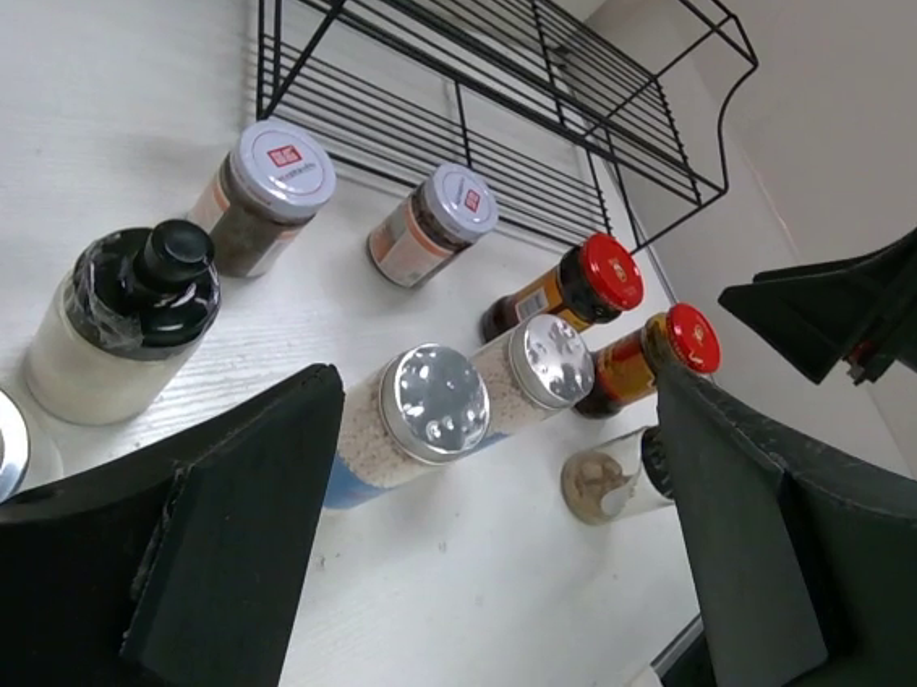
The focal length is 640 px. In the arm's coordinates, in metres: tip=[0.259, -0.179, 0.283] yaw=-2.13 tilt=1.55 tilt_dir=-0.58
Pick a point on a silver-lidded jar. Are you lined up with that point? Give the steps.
Silver-lidded jar: at (538, 366)
Going straight down, the gripper lands at: (157, 592)
Error right in the image ≈ 0.127 m
Error up in the image ≈ 0.114 m
Image right, in the arm's axes = (cos(yaw), sin(yaw)) = (cos(-2.13), sin(-2.13)) = (-0.531, -0.848)
Image up, in the arm's axes = (-sin(yaw), cos(yaw)) = (0.848, -0.531)
Move = error right × image right + error up × image up = 0.127 × (-0.531, -0.848) + 0.114 × (0.848, -0.531) = (0.029, -0.168) m
Target = tip + move = (0.259, -0.179) + (0.029, -0.168) = (0.288, -0.347) m
Distance to move = √(0.029² + (-0.168)²) = 0.170 m
Lined up (within 0.02 m)? 0.170 ≥ 0.02, so no
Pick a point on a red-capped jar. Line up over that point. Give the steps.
Red-capped jar: at (678, 337)
Going straight down, the gripper lands at: (157, 592)
Error right in the image ≈ 0.296 m
Error up in the image ≈ 0.218 m
Image right, in the arm's axes = (cos(yaw), sin(yaw)) = (cos(-2.13), sin(-2.13)) = (-0.531, -0.848)
Image up, in the arm's axes = (-sin(yaw), cos(yaw)) = (0.848, -0.531)
Move = error right × image right + error up × image up = 0.296 × (-0.531, -0.848) + 0.218 × (0.848, -0.531) = (0.028, -0.367) m
Target = tip + move = (0.259, -0.179) + (0.028, -0.367) = (0.287, -0.546) m
Distance to move = √(0.028² + (-0.367)²) = 0.368 m
Lined up to begin with (within 0.02 m)? 0.368 ≥ 0.02, so no
